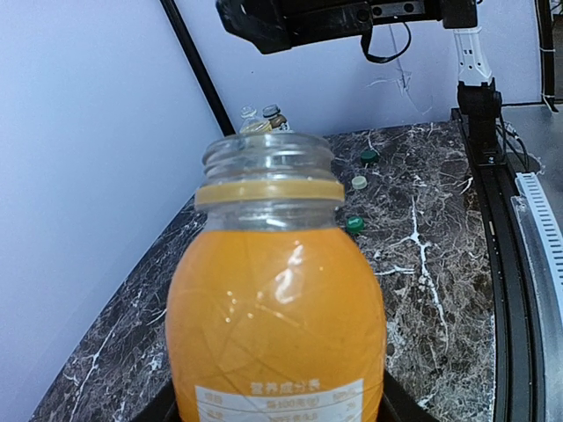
Q: As seen in the photo, which lies farther from the camera: point (x=28, y=144) or point (x=196, y=26)?
A: point (x=196, y=26)
Q: As seen in the photo, which lies farther from the camera: point (x=413, y=299) or point (x=67, y=101)?
A: point (x=67, y=101)
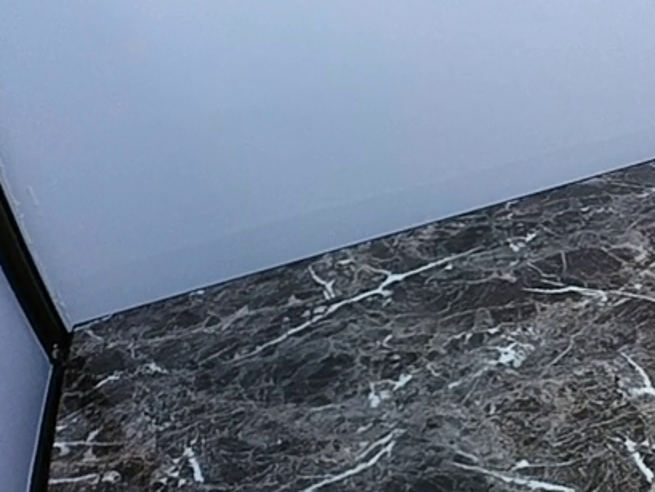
Q: As seen in the photo, which lies farther from the camera: point (x=554, y=124) or point (x=598, y=330)?
A: point (x=554, y=124)
Q: As seen in the photo, which lies farther from the camera: point (x=626, y=414) or point (x=454, y=173)?
A: point (x=454, y=173)
